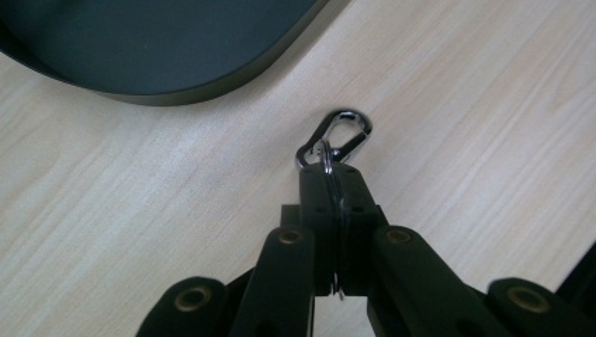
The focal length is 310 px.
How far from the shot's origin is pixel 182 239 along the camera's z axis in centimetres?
14.6

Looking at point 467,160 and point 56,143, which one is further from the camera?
point 467,160

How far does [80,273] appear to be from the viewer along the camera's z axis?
141 millimetres

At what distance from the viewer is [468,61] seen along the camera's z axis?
0.528ft

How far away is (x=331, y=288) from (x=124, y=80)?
0.418 ft

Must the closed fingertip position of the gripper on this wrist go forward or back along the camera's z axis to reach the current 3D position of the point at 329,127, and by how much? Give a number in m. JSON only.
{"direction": "forward", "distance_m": 0.037}

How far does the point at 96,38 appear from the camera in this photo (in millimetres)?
136

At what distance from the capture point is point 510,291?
0.184 feet

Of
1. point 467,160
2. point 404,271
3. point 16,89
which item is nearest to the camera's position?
point 404,271

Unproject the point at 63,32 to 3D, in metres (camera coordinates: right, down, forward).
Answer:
(-0.104, -0.060, 0.134)

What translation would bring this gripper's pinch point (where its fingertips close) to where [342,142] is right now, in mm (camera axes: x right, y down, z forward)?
(13, -21, 41)

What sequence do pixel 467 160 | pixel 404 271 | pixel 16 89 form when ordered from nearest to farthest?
pixel 404 271
pixel 16 89
pixel 467 160

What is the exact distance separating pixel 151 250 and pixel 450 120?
165 mm

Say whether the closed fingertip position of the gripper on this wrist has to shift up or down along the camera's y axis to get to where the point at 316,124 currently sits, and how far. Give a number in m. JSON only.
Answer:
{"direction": "up", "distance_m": 0.030}

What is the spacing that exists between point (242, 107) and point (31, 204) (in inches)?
4.10

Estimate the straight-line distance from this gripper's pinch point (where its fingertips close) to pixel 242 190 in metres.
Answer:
0.051

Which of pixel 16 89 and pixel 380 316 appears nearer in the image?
pixel 380 316

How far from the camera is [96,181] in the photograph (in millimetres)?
139

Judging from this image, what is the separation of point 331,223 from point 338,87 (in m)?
0.090

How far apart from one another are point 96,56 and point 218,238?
100mm

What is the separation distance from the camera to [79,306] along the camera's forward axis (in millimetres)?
141

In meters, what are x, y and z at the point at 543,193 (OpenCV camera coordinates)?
(0.138, 0.014, 0.170)

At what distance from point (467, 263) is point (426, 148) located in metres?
0.068

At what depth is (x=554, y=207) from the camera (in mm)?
171

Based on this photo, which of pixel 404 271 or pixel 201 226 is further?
pixel 201 226

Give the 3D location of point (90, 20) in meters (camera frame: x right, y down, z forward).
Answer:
(-0.093, -0.067, 0.135)

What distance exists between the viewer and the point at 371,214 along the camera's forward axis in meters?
0.081
